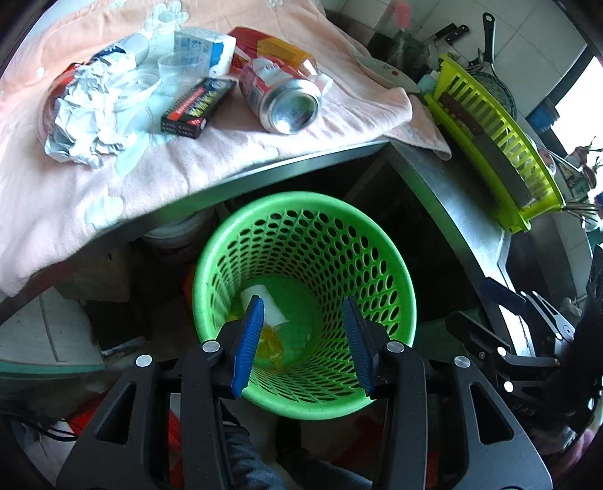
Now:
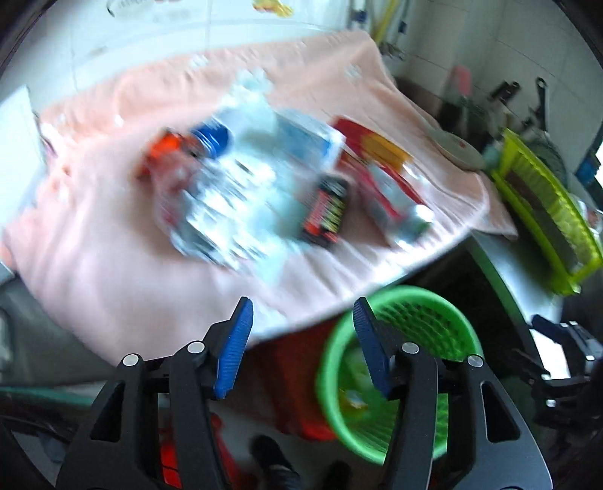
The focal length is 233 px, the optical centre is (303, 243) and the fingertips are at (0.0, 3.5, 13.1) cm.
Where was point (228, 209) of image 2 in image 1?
[87, 102]
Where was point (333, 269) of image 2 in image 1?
[189, 152]
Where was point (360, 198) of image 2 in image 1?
[241, 90]
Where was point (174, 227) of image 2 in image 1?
[50, 135]
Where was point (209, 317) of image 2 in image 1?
[62, 214]
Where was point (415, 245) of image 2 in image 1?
[302, 132]
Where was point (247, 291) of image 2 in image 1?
[98, 183]
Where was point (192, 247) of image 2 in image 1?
[58, 148]
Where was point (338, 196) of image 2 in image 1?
[217, 90]
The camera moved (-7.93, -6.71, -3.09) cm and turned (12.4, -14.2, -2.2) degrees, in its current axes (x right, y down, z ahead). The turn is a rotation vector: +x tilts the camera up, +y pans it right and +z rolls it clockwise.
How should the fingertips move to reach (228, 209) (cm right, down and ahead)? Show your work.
In image 1: (87, 102)
Lens distortion: too large to triangulate
Depth ≈ 20.2 cm
Right of the camera ≈ -6.7 cm
Down from the camera ≈ -3.0 cm
From the fingertips = (right, down, depth) - fingertips = (-6.7, -3.0, 20.2) - (0.0, 3.5, 13.1) = (-6.7, -6.5, 7.1) cm
If I closed now, would that point be between the fingertips? no
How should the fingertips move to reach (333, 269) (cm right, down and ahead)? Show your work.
In image 1: (189, 152)
Lens distortion: too large to triangulate
Depth ≈ 23.4 cm
Right of the camera = (x - centre x) * depth / focal length = (333 - 303) * 23.4 / 233 = 3.0 cm
Down from the camera = (y - centre y) * depth / focal length = (269 - 243) * 23.4 / 233 = 2.6 cm
From the fingertips = (right, down, depth) - fingertips = (3.0, 2.6, 23.4) - (0.0, 3.5, 13.1) = (3.0, -0.9, 10.3) cm
If I closed now, would that point be between the fingertips? no
